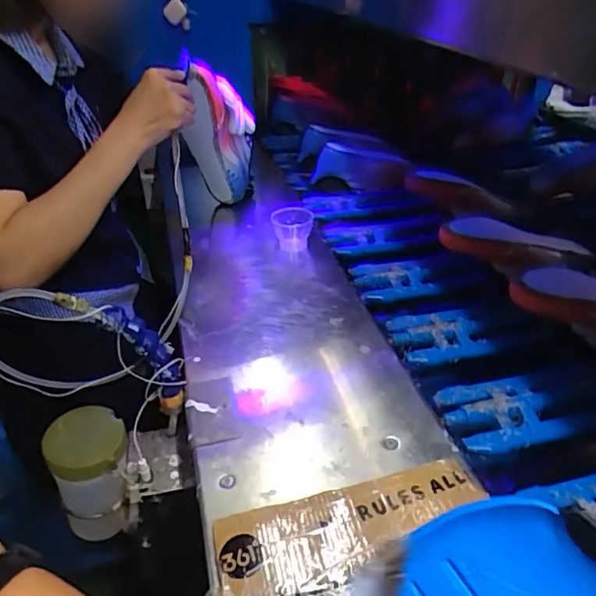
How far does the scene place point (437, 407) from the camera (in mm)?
575

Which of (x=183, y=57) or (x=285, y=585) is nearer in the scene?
(x=285, y=585)

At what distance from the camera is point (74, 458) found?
0.482 metres

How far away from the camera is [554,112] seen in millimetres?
1454

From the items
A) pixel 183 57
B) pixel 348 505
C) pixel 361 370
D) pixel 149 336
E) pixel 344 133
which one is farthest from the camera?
pixel 344 133

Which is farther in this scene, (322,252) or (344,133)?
(344,133)

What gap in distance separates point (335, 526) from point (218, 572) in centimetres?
9.8

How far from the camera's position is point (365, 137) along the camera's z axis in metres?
1.161

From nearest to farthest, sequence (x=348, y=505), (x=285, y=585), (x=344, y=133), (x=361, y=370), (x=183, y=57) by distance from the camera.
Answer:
(x=285, y=585) < (x=348, y=505) < (x=361, y=370) < (x=183, y=57) < (x=344, y=133)

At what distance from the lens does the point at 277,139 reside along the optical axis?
4.245 feet

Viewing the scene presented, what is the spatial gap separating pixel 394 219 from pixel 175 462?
632mm

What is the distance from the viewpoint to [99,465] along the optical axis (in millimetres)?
484

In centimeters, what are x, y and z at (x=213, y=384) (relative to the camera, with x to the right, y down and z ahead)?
(-9.1, 9.3, 55.5)

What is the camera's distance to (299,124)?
1.333m

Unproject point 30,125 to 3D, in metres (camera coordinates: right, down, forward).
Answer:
(-0.332, -0.214, 0.641)

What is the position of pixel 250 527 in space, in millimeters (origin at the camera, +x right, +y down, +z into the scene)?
(-38, 185, 415)

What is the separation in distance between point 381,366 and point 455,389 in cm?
9.6

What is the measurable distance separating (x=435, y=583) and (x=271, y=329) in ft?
1.415

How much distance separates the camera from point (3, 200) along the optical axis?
1.915 ft

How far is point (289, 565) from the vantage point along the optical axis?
1.285ft

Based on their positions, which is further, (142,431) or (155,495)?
(142,431)

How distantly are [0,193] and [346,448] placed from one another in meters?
0.469

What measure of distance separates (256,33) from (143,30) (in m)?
0.492
